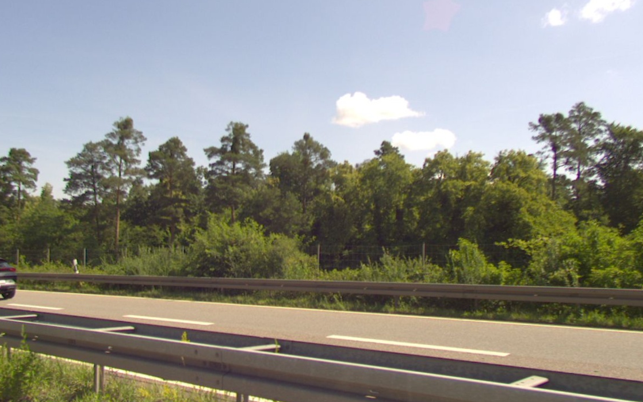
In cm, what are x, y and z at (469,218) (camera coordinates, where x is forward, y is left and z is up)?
(5608, -1368, -174)

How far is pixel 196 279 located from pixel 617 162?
72867 mm

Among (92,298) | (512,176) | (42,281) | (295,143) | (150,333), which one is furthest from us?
(295,143)

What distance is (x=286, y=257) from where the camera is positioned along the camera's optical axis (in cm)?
1758

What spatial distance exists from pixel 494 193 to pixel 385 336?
49.4m

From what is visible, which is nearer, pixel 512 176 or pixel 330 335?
pixel 330 335

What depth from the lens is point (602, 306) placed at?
1204 centimetres

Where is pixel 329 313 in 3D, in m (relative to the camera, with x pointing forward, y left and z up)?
(13.52, -0.17, -2.58)

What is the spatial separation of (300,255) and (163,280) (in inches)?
192

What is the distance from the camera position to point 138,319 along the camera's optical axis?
1257 centimetres

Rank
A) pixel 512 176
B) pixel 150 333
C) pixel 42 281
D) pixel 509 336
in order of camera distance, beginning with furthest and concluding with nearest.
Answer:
pixel 512 176 > pixel 42 281 > pixel 150 333 > pixel 509 336

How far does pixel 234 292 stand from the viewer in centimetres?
1765

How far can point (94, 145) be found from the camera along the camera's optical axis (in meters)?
76.3

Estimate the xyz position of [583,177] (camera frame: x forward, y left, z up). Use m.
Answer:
(80.70, -33.94, 2.80)

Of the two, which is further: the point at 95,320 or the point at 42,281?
the point at 42,281

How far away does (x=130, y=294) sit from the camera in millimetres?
19645

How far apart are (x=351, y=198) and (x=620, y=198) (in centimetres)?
3533

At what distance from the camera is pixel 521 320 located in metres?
12.0

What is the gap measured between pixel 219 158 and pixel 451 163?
86.0 feet

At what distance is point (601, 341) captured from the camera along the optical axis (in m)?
9.21

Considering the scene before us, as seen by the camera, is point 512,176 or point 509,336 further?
point 512,176

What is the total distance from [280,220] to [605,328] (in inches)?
2082

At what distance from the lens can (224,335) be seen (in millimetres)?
10074
